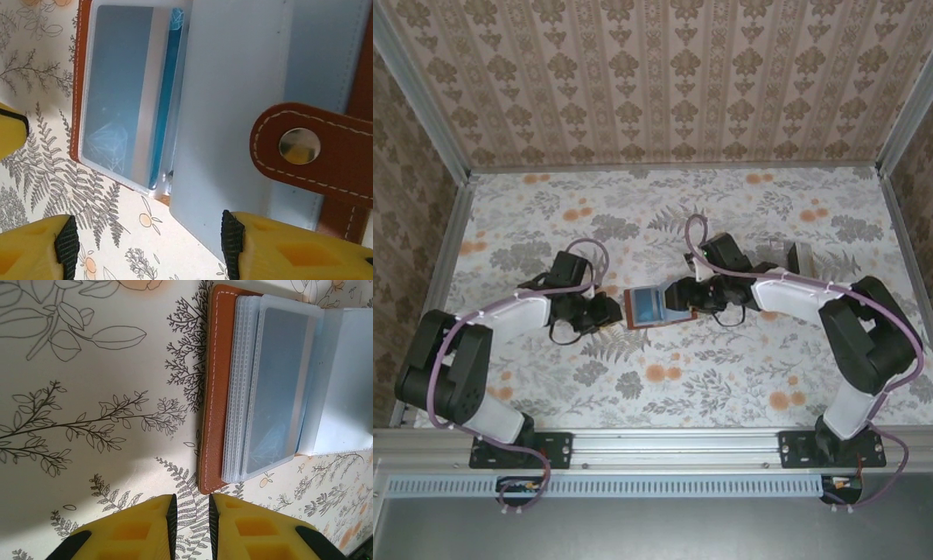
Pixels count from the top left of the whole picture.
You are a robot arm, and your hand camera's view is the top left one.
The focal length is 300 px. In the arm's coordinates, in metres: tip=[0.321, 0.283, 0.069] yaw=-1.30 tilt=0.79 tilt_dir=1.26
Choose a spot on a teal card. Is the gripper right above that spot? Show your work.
Teal card: pixel (166, 104)
Going straight down, the gripper lands at: (197, 202)
Error right in the image ≈ -0.024 m
Error up in the image ≈ 0.037 m
Image right, in the arm's axes = (cos(yaw), sin(yaw)) = (cos(-1.30), sin(-1.30)) = (0.267, -0.964)
Image up, in the arm's axes = (-sin(yaw), cos(yaw)) = (0.964, 0.267)
Move = error right × image right + error up × image up = -0.024 × (0.267, -0.964) + 0.037 × (0.964, 0.267) = (0.029, 0.033) m
Target = tip + move = (0.321, 0.283) + (0.029, 0.033) = (0.350, 0.316) m
Distance to move = √(0.029² + 0.033²) = 0.044 m
Lined up (within 0.02 m)? 0.044 ≥ 0.02, so no
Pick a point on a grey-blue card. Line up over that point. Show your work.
Grey-blue card: pixel (117, 93)
Going straight down, the gripper lands at: (197, 202)
Error right in the image ≈ -0.053 m
Error up in the image ≈ 0.043 m
Image right, in the arm's axes = (cos(yaw), sin(yaw)) = (cos(-1.30), sin(-1.30)) = (0.267, -0.964)
Image up, in the arm's axes = (-sin(yaw), cos(yaw)) = (0.964, 0.267)
Move = error right × image right + error up × image up = -0.053 × (0.267, -0.964) + 0.043 × (0.964, 0.267) = (0.027, 0.063) m
Target = tip + move = (0.321, 0.283) + (0.027, 0.063) = (0.348, 0.346) m
Distance to move = √(0.027² + 0.063²) = 0.069 m
Lined up to begin with (within 0.02 m)? 0.069 ≥ 0.02, so no
